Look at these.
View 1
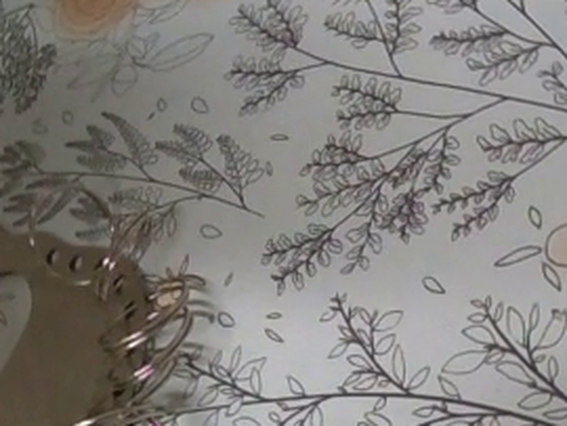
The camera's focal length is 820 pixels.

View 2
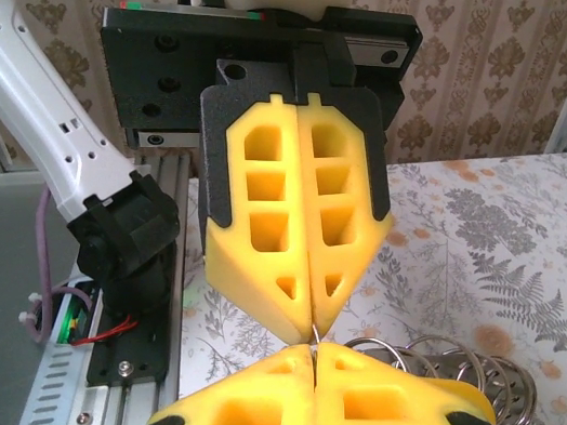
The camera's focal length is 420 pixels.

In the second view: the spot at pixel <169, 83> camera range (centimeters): 13
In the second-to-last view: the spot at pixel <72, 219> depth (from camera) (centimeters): 23
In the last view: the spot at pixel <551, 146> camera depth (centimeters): 82
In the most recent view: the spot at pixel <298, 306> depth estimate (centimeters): 11
